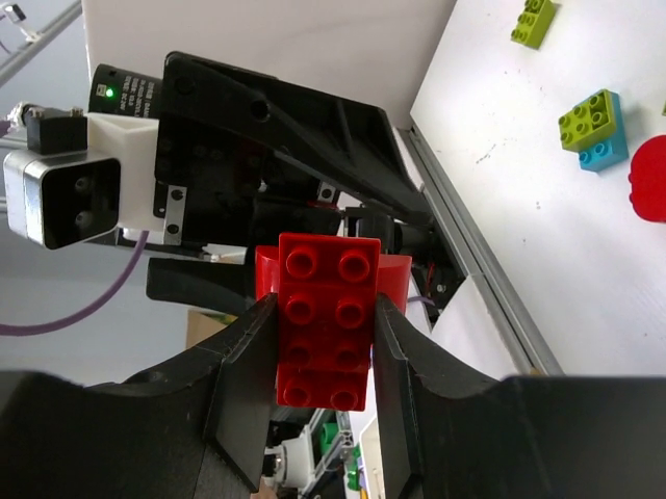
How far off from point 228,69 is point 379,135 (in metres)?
0.074

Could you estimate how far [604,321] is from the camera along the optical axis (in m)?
0.346

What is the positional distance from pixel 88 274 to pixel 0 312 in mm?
520

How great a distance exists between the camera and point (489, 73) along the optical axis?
21.29 inches

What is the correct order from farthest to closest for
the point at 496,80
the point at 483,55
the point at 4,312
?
the point at 4,312, the point at 483,55, the point at 496,80

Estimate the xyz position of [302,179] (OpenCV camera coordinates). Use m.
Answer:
(-0.022, -0.037, 0.223)

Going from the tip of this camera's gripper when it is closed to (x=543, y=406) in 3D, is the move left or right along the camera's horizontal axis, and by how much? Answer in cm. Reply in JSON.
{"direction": "right", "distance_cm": 2.2}

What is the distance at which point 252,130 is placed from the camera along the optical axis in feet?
0.560

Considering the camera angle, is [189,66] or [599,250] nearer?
[189,66]

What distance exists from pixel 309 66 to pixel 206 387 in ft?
2.342

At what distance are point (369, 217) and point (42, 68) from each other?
2.095m

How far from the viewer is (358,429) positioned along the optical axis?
814 millimetres

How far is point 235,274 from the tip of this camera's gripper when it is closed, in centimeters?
7.6

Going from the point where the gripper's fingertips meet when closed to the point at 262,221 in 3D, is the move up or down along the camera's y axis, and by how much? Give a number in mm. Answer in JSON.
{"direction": "up", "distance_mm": 32}

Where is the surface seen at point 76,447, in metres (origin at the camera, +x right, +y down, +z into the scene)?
(-0.025, 0.019, 0.039)

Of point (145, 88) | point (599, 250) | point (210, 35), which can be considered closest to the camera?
point (145, 88)

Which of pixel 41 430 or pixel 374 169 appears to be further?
pixel 374 169

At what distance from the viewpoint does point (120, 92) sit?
0.243 meters

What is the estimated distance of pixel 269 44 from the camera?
66.6cm

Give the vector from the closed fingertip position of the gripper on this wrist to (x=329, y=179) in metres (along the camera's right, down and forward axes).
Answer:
(0.001, -0.046, 0.014)

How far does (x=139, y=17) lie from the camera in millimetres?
613

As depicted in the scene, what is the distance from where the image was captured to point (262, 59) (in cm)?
68.0

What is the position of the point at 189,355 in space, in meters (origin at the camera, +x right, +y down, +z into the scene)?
(-0.032, 0.023, 0.086)

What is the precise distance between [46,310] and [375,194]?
311.6cm

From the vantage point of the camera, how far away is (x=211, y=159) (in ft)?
0.639

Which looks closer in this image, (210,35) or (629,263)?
(629,263)

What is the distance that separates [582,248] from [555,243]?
0.106ft
